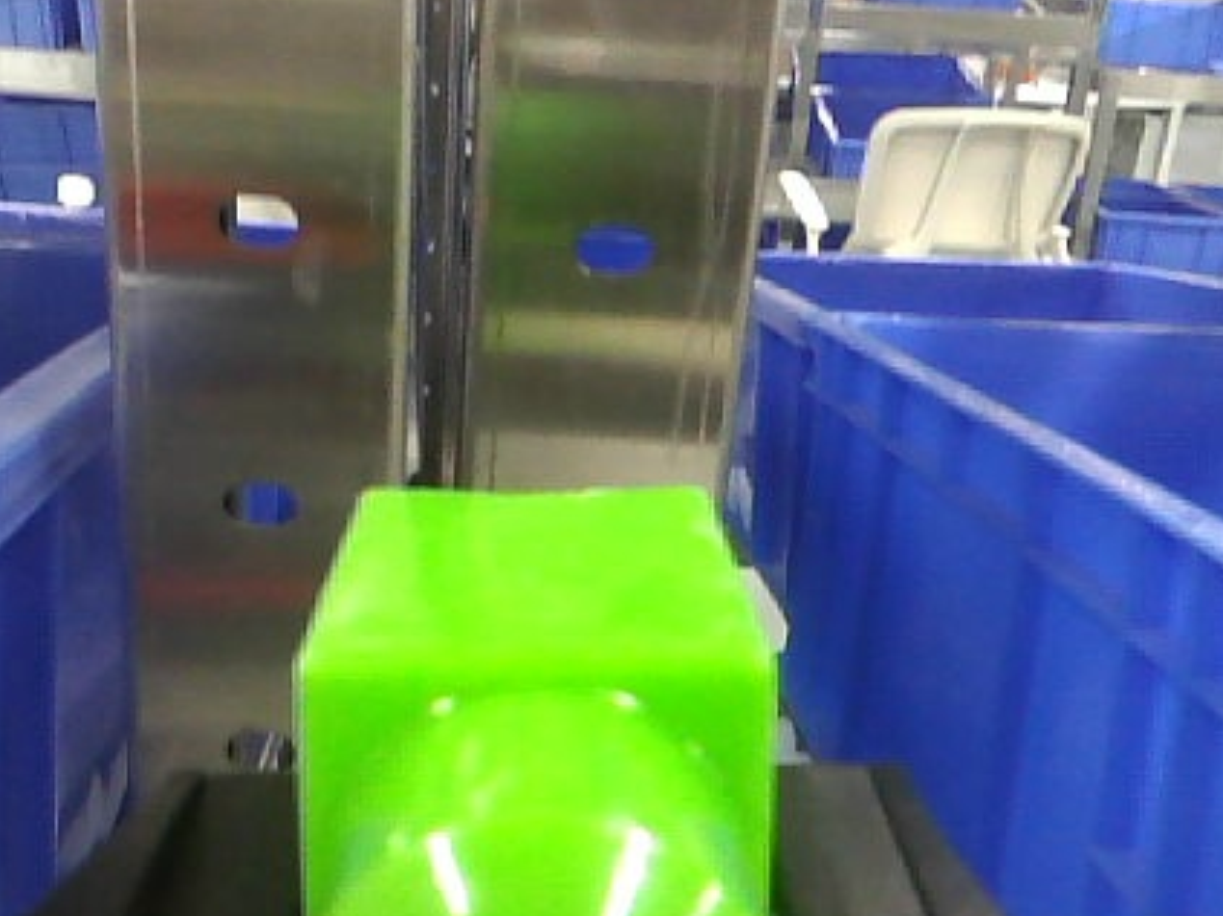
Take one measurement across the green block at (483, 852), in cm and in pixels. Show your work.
True size ~ 2.8 cm
Endpoints: (305, 852), (770, 852)
Size in the image = 770 - 305 = 465 px
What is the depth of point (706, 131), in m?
0.222
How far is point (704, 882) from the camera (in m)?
0.078
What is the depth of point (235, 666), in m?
0.245
